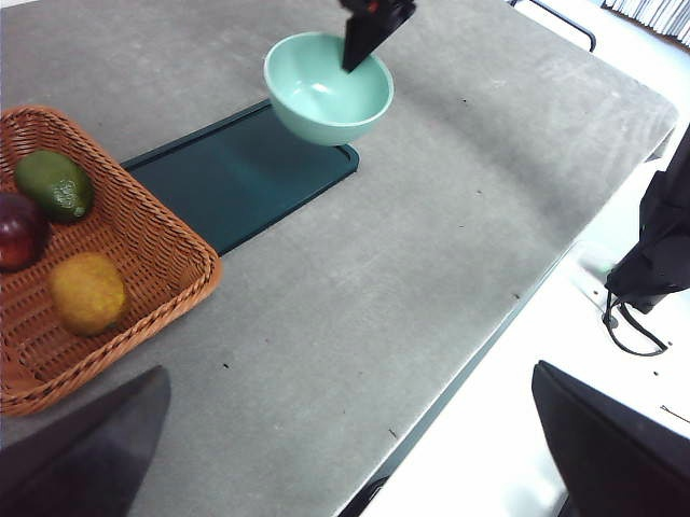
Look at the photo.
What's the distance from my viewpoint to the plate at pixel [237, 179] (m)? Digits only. 0.574
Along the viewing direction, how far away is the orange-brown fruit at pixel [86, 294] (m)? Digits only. 0.394
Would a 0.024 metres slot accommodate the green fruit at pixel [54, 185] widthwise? no
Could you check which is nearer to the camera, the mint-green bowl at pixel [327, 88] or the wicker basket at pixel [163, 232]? wicker basket
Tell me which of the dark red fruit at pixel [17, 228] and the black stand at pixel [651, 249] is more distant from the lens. black stand
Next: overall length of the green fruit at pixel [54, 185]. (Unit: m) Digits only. 0.076
